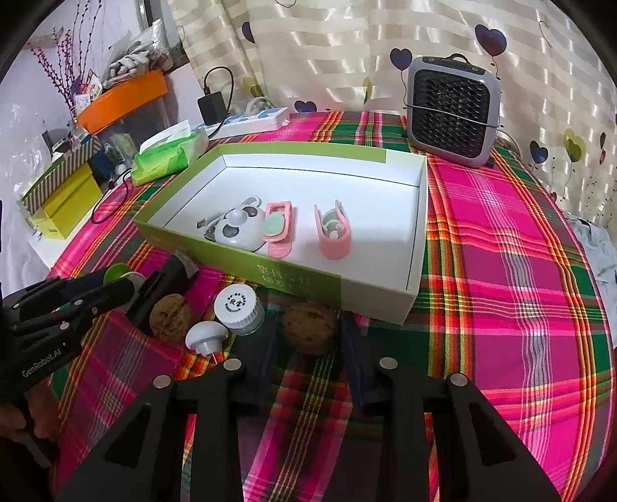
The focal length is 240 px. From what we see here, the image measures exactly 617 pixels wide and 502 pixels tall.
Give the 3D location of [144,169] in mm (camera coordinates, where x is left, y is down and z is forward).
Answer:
(276, -151, 310)

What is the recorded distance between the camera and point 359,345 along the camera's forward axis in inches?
3.52

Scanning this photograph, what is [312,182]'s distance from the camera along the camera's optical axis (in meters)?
0.23

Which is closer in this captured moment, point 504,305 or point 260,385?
point 260,385

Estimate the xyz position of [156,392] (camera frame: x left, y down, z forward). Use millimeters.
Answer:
(50, 44, 57)

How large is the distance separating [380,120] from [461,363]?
407 millimetres

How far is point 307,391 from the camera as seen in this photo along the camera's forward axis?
0.360 feet

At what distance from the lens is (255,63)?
13.67 inches

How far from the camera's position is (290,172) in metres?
0.25

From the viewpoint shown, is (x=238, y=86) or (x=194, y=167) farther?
(x=238, y=86)

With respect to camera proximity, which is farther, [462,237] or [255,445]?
[462,237]

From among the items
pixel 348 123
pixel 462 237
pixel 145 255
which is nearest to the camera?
pixel 462 237

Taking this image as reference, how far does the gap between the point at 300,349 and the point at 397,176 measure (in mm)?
179

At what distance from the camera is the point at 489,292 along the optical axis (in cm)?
12.7

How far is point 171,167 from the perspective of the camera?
0.30 meters

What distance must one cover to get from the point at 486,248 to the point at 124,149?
0.68 meters

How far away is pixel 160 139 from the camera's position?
0.30 m

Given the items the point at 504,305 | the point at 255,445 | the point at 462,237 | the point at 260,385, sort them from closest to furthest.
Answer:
the point at 260,385 → the point at 255,445 → the point at 504,305 → the point at 462,237

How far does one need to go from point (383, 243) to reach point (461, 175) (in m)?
0.16

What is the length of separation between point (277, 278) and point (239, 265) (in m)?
0.03

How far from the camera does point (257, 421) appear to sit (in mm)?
101

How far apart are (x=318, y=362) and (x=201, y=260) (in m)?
0.12

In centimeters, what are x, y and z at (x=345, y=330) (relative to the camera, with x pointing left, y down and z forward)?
(-1.7, 3.2, 10.3)
